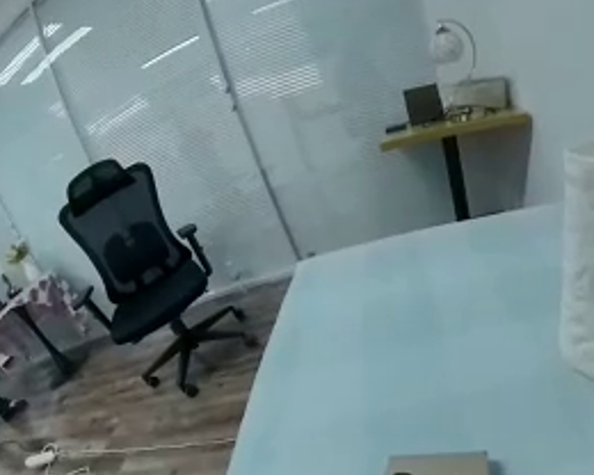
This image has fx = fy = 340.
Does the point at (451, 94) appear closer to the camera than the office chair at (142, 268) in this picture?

Yes

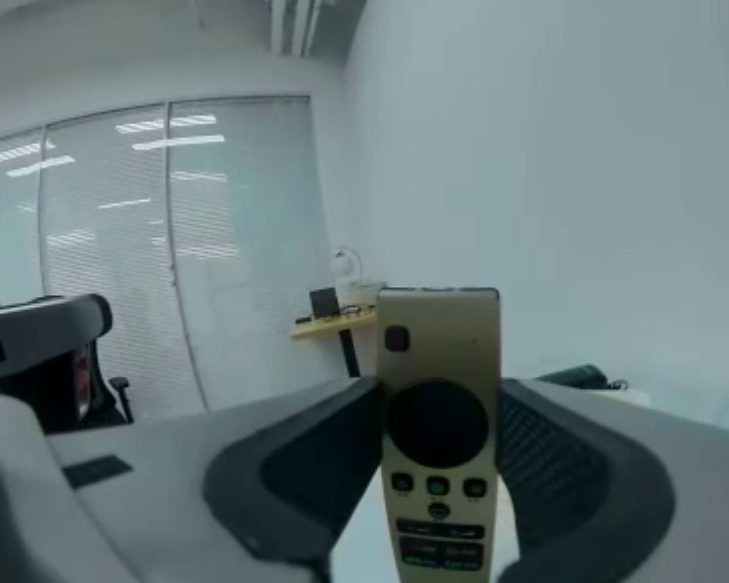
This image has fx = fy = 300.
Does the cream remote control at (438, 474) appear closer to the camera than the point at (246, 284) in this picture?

Yes

